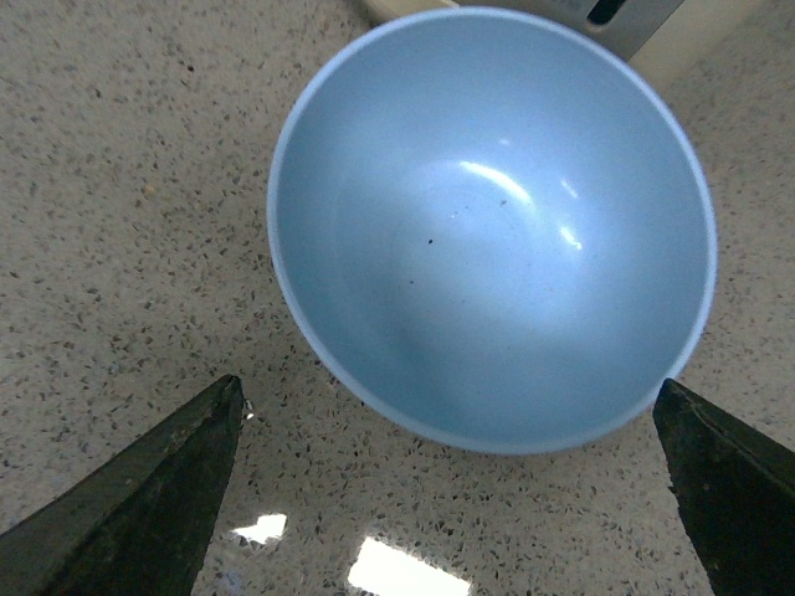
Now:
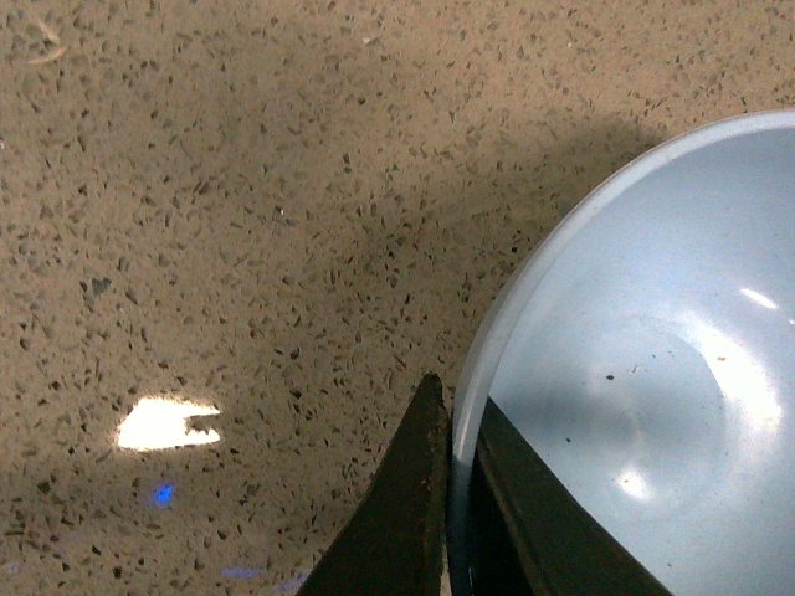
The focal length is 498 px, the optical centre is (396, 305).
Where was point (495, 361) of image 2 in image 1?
moved
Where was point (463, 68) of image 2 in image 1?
out of view
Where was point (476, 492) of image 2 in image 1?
on the gripper
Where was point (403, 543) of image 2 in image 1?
on the gripper
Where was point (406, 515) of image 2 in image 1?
on the gripper
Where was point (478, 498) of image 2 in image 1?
on the gripper
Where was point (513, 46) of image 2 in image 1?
out of view
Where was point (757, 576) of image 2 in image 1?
out of view
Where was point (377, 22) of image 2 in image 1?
out of view
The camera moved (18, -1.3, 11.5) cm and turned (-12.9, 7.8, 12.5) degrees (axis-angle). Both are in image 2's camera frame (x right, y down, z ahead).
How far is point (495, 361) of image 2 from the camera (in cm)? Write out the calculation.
Same point in image 1: it moved, so can't triangulate
Estimated depth ≈ 8.0 cm
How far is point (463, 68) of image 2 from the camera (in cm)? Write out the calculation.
Same point in image 1: out of view, so can't triangulate
Estimated depth ≈ 14.0 cm
